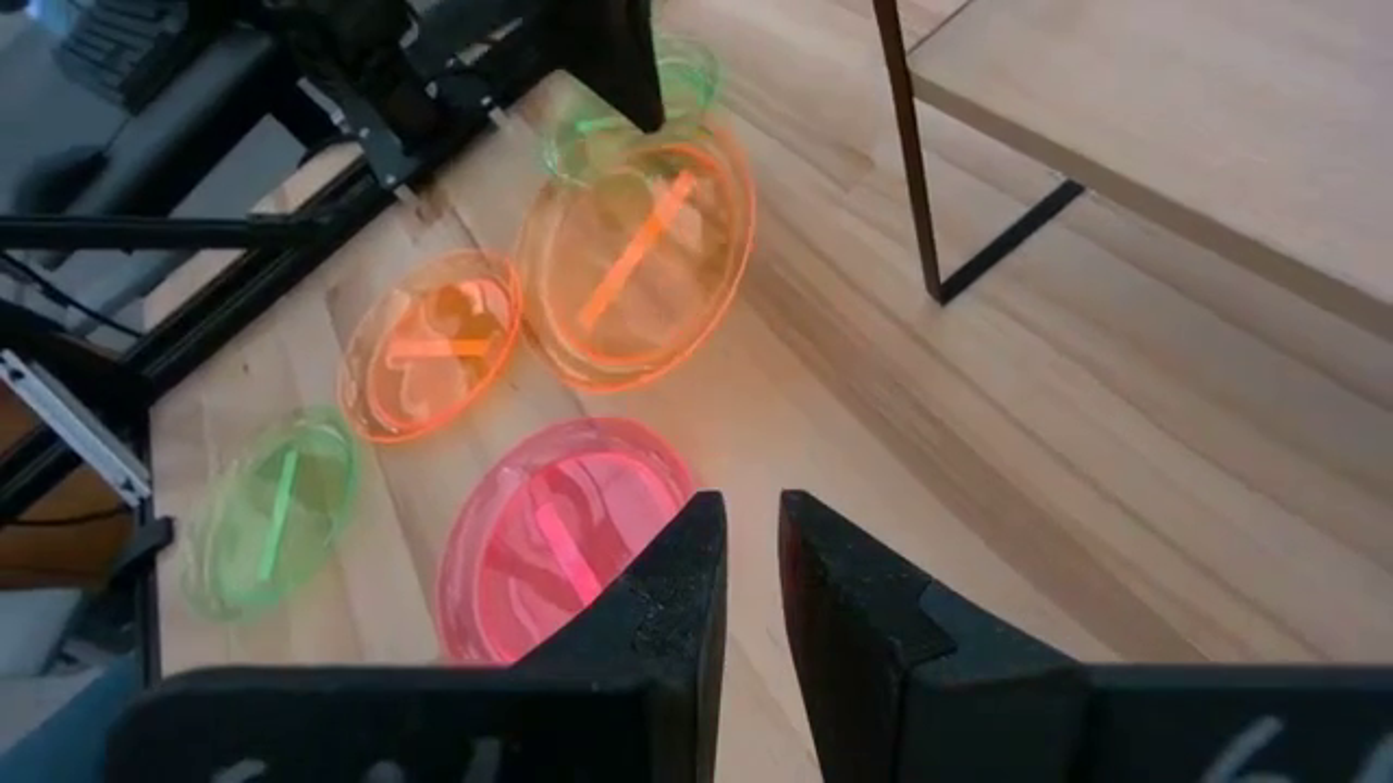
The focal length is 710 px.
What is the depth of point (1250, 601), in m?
0.254
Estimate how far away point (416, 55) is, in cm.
60.1
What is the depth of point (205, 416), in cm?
58.7
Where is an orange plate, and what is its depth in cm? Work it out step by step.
Position in the image: (432, 340)
Endpoints: (353, 423), (510, 266)
Apparent size = √((510 − 353)² + (423 − 266)²) = 222 px
Actual size ≈ 15.9 cm
Distance from the camera = focal length × actual size / apparent size = 710 × 15.9 / 222 = 50.9 cm
